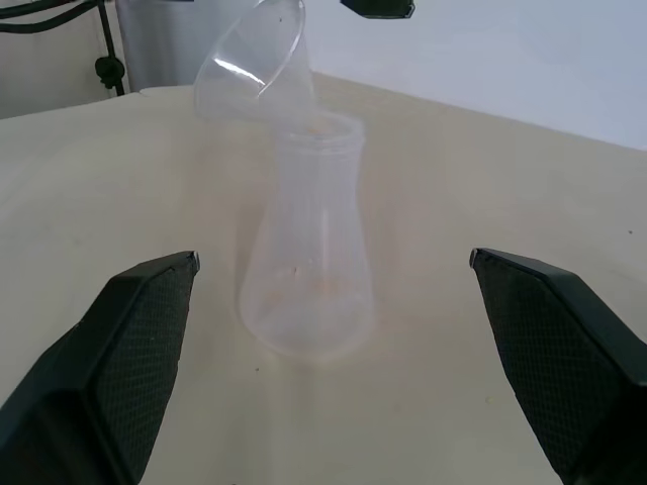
- The point at column 190, row 264 or the point at column 358, row 320: which one is farther away from the camera?
- The point at column 358, row 320 is further away.
- The point at column 82, row 79 or the point at column 116, row 433: which one is farther away from the camera?
- The point at column 82, row 79 is further away.
- Guess how far the point at column 574, row 285 is from the lens. In mm, please.
- Roughly 72 mm.
- How far into the scene is the point at column 159, row 417, counting from the camera? In mm, please.
- Roughly 76 mm.
